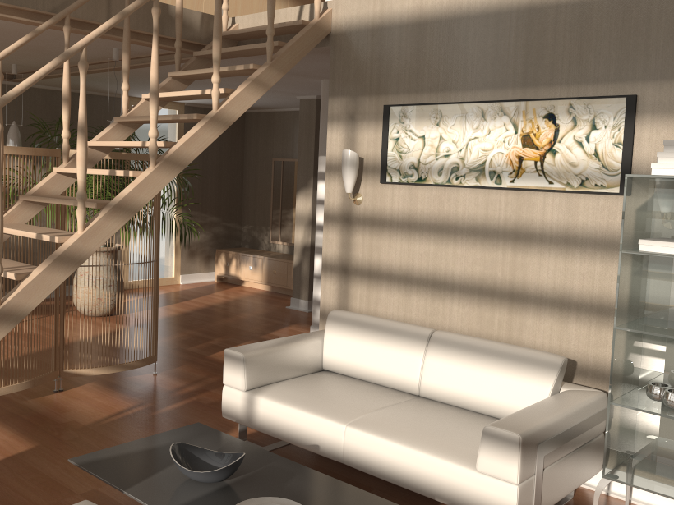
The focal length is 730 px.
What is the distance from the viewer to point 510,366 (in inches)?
141

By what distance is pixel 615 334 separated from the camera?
10.1ft

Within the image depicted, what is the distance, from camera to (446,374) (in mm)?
3788

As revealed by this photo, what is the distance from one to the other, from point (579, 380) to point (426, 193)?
1369 millimetres

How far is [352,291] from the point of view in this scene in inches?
190

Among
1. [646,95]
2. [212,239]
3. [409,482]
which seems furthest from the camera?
[212,239]

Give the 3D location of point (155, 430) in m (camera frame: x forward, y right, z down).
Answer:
(4.30, -1.07, 1.05)

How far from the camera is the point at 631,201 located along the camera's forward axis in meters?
3.07

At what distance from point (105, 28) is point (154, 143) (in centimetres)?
63

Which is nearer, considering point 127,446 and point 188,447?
point 188,447

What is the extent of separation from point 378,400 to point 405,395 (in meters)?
0.20

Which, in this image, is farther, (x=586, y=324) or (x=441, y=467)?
(x=586, y=324)

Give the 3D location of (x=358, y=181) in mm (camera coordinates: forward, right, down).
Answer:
(4730, 141, -460)

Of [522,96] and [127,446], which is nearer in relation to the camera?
[127,446]

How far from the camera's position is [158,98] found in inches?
152

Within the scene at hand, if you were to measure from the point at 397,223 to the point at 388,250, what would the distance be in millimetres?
181

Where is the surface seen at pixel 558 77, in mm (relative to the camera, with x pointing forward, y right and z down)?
(3819, 1156, -915)

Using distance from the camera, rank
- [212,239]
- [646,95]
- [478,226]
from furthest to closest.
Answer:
1. [212,239]
2. [478,226]
3. [646,95]

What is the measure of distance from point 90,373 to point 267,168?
5.48 meters

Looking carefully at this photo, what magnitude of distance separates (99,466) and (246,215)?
7.49m

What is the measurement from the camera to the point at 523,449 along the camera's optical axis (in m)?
2.87

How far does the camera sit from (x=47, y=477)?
11.8 feet

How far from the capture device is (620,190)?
363cm
